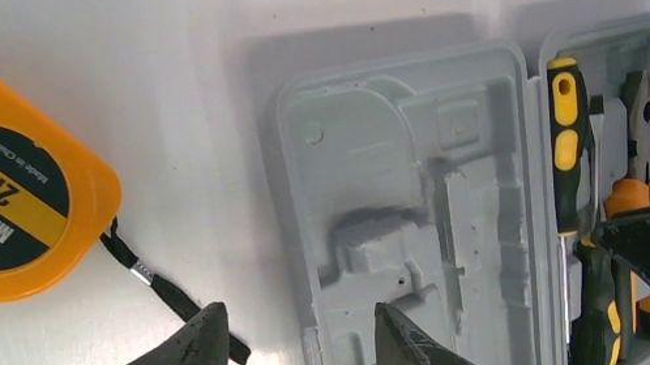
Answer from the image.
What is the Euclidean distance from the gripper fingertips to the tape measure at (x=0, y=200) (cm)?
roughly 9.1cm

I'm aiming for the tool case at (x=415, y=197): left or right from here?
From what I can see, right.

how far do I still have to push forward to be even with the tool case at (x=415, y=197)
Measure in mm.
I'd say 79mm.

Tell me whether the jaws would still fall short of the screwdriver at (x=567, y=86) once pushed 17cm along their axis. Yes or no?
No.

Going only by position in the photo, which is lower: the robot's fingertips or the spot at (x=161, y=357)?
The spot at (x=161, y=357) is lower in the photo.

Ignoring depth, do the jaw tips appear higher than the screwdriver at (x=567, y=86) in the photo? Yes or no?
No.

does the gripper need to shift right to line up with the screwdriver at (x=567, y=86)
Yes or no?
Yes.

